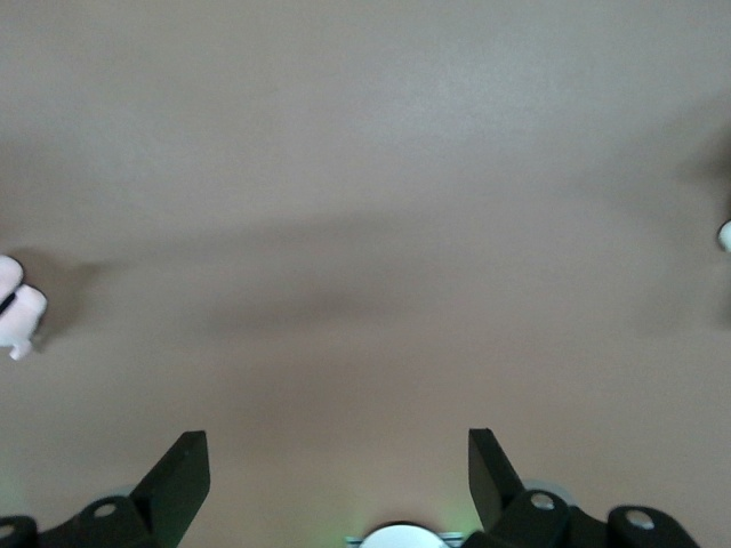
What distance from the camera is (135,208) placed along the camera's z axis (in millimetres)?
579

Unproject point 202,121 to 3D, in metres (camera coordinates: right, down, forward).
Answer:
(-0.205, -0.191, 0.544)

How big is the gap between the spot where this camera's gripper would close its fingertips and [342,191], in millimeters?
426

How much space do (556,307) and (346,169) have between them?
0.325 m

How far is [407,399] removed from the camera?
2.051 feet

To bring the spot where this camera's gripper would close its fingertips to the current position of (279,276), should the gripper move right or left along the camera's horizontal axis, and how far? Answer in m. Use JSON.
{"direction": "left", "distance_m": 0.108}

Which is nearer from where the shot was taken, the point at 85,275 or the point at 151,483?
the point at 151,483

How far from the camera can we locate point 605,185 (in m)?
0.532

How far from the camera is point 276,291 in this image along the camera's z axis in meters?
0.596

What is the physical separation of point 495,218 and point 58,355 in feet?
2.133

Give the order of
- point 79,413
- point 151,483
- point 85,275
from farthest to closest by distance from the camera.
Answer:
1. point 79,413
2. point 85,275
3. point 151,483

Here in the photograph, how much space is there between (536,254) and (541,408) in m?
0.222

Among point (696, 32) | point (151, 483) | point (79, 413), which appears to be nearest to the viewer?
point (151, 483)

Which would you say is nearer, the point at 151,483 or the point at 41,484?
the point at 151,483

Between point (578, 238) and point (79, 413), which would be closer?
point (578, 238)

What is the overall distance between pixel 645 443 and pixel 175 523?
0.688m

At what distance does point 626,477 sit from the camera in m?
0.636

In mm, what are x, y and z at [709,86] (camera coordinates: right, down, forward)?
(387, -215, 496)

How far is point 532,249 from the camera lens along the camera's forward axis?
22.00 inches

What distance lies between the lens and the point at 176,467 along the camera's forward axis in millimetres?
124

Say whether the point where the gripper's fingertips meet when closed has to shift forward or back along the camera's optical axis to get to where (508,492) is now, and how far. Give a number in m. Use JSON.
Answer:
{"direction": "back", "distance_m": 0.050}

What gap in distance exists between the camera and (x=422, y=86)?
517 mm

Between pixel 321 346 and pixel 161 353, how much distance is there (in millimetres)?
234

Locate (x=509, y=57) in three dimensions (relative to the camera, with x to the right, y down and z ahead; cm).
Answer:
(16.2, -25.0, 50.2)

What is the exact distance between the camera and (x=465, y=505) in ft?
2.188

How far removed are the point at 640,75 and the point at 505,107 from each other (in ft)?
0.500

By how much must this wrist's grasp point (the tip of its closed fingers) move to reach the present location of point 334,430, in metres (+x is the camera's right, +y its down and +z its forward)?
(-0.039, 0.168, 0.484)
